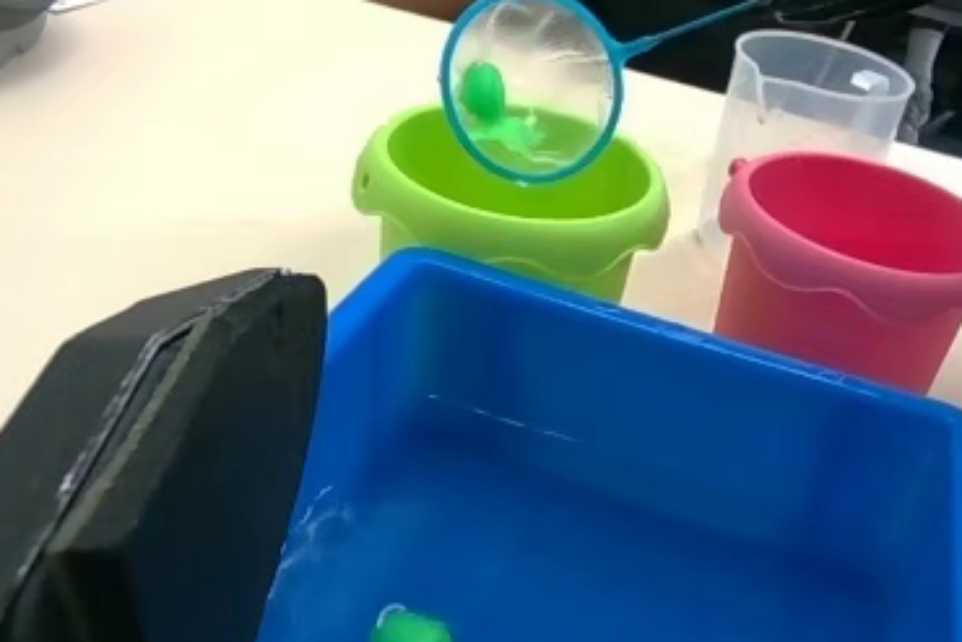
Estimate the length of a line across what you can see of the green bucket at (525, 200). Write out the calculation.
Real size ≈ 11.5 cm
Endpoints: (356, 168), (665, 228)
Size in the image = √((665 − 356)² + (228 − 168)²) = 315 px
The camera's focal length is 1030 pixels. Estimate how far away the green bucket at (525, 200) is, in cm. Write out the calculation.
Distance from the camera = focal length × real size ÷ size in the image = 1030 × 11.5 ÷ 315 = 37.6 cm
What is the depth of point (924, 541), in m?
0.299
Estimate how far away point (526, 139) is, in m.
0.419
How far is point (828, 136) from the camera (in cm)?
53.0
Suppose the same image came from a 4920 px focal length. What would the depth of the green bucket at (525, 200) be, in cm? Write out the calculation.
Distance from the camera = focal length × real size ÷ size in the image = 4920 × 11.5 ÷ 315 = 179.6 cm
